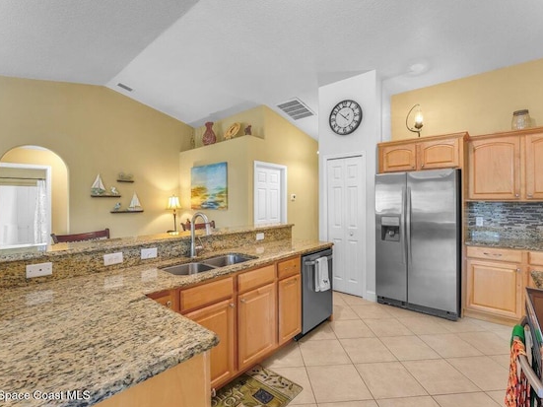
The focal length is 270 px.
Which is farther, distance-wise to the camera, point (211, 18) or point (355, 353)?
point (211, 18)

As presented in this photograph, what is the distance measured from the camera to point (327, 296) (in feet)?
9.23

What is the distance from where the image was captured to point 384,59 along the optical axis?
10.5 ft

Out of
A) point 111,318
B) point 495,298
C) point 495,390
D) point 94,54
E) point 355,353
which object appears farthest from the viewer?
point 94,54

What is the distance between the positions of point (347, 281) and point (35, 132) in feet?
17.6

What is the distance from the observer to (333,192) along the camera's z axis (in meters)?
3.84

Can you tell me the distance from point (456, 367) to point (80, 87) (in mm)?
6411

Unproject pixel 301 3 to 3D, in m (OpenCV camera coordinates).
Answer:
(0.28, -1.86, 2.52)

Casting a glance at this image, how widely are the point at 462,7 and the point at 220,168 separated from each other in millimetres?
3973

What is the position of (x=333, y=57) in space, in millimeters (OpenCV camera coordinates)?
(751, -1761, 3274)

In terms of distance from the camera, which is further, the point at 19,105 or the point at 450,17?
the point at 19,105

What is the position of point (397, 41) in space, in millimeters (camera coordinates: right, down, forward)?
(1337, -1712, 2870)

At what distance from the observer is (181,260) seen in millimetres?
2084

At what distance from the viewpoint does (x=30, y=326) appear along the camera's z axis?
3.39 feet

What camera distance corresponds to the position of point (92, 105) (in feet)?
16.1

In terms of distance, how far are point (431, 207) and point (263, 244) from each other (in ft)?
6.22

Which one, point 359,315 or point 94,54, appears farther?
point 94,54

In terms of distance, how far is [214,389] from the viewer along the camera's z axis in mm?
1739

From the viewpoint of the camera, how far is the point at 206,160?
5507mm

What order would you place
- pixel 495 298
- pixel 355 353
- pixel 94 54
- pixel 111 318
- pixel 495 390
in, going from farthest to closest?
1. pixel 94 54
2. pixel 495 298
3. pixel 355 353
4. pixel 495 390
5. pixel 111 318

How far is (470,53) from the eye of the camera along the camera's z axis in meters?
2.97

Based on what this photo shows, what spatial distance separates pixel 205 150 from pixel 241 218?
172 centimetres

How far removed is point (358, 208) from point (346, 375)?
6.82 feet
